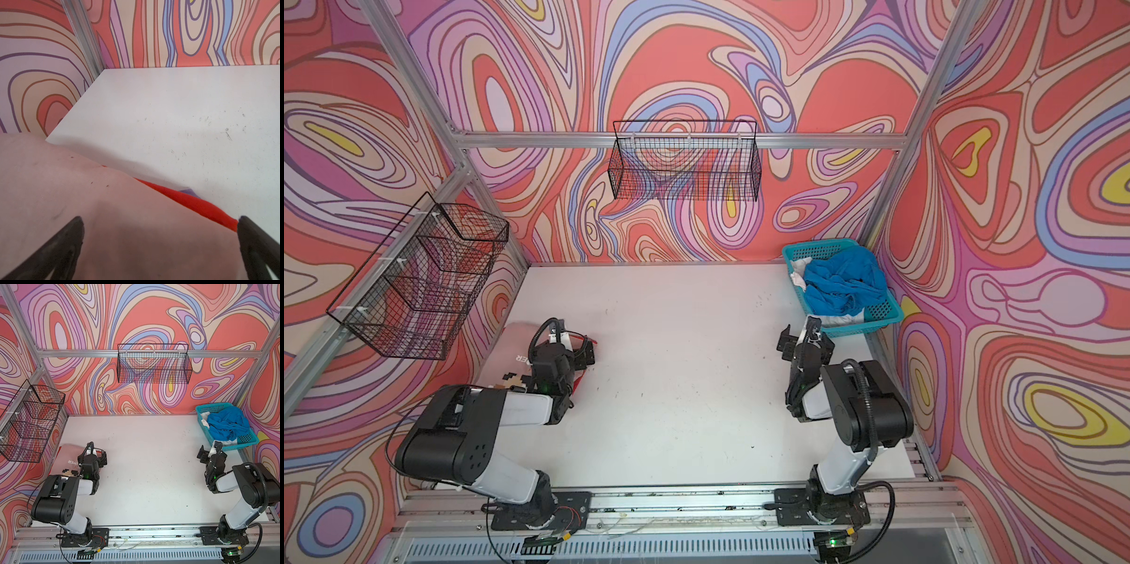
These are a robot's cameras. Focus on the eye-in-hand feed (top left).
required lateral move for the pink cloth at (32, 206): Left
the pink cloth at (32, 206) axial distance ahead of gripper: 0.021 metres
